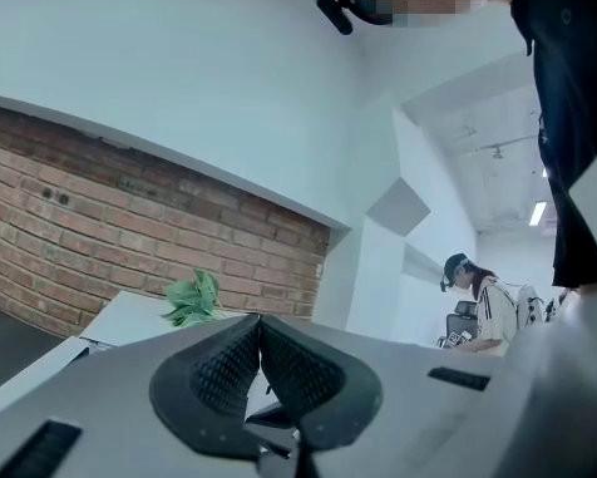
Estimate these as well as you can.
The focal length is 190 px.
What is the distance between the camera and the leafy sprig at (192, 297)? Use mm.
336

Depth estimate for pixel (355, 142), please. Use mm.
915

Distance of pixel (414, 84) from the lens? Use mm.
816

From where the camera is, is pixel (169, 92) the more distant one compared to pixel (370, 180)?
Nope

Tell me the distance from the camera to pixel (93, 134). Use mm.
321

